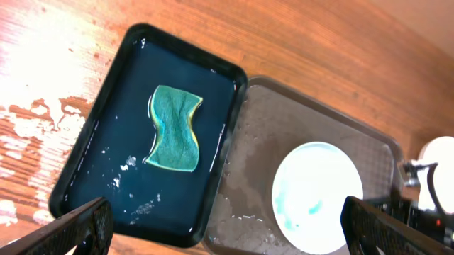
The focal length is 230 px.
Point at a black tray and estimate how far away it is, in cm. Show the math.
Pixel: (107, 142)
Edges: (118, 233), (203, 51)
Apparent span = √((203 − 118)² + (233 − 51)²) = 201 px
Real span ≈ 27.4 cm
Distance = focal length × real span / apparent span = 230 × 27.4 / 201 = 31.4 cm
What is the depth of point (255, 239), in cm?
36.5
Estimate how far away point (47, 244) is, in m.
0.063
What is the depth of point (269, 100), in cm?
41.1
